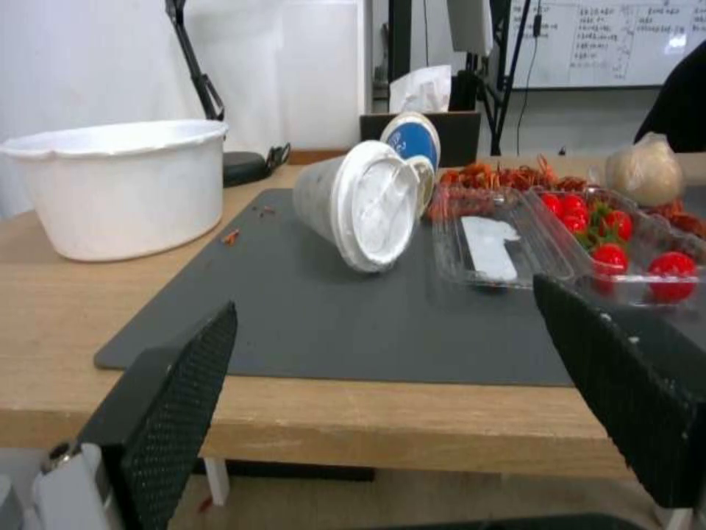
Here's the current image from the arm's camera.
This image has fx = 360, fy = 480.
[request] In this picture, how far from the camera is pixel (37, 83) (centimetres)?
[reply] 81.6 centimetres
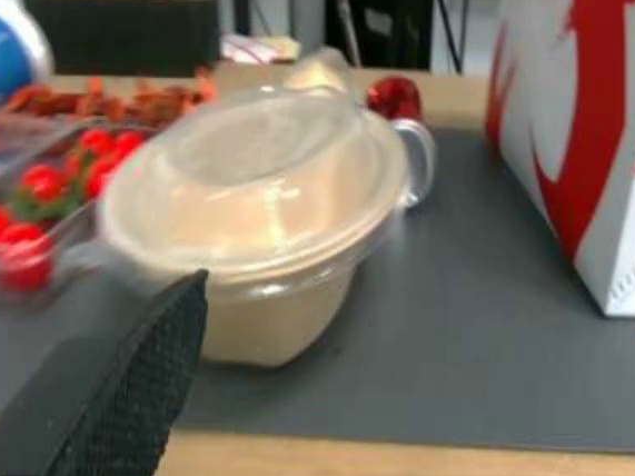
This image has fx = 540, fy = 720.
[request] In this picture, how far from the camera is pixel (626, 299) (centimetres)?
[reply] 29.3 centimetres
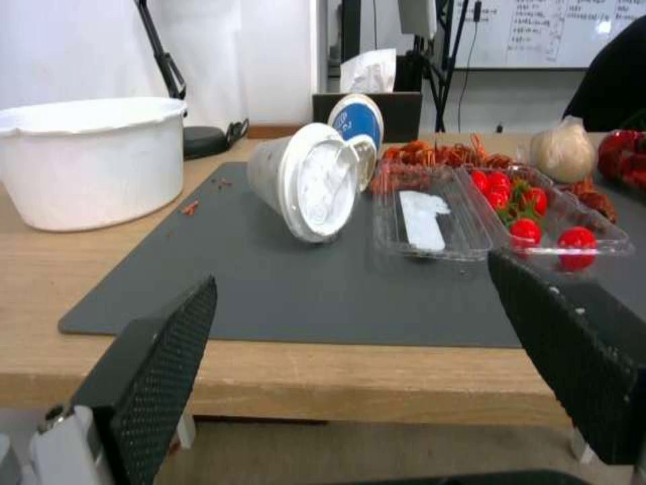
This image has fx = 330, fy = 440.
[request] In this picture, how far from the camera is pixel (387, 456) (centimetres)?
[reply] 103.6 centimetres
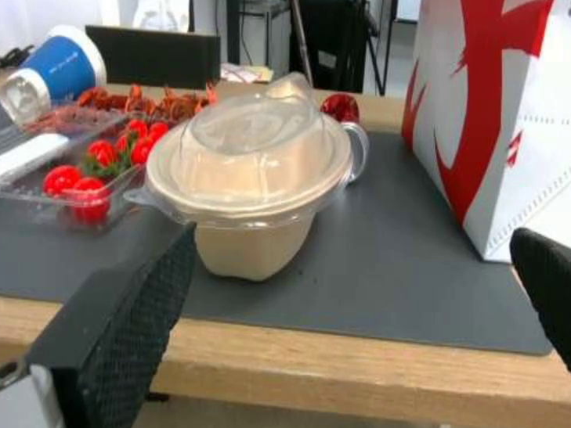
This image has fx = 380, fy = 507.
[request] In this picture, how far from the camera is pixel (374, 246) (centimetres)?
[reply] 33.0 centimetres
